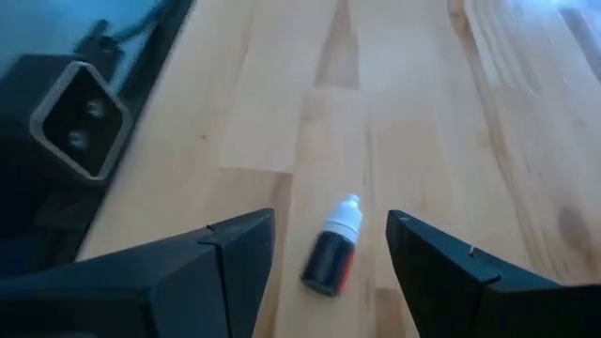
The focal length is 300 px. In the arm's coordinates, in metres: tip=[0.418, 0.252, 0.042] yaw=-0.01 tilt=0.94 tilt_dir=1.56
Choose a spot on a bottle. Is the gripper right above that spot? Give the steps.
Bottle: pixel (324, 275)
Spot straight below the gripper: (330, 252)
Error right in the picture ≈ -0.003 m
Error up in the picture ≈ -0.010 m
Picture right, in the arm's axes = (cos(yaw), sin(yaw)) = (cos(-0.01), sin(-0.01)) = (1.000, -0.010)
Picture up, in the arm's axes = (-sin(yaw), cos(yaw)) = (0.010, 1.000)
Move = error right × picture right + error up × picture up = -0.003 × (1.000, -0.010) + (-0.010) × (0.010, 1.000) = (-0.003, -0.010) m
Goal = tip + move = (0.418, 0.252) + (-0.003, -0.010) = (0.415, 0.242) m
Length of the move = √((-0.003)² + (-0.010)²) = 0.010 m
Lined up (within 0.02 m)? 0.010 < 0.02, so yes
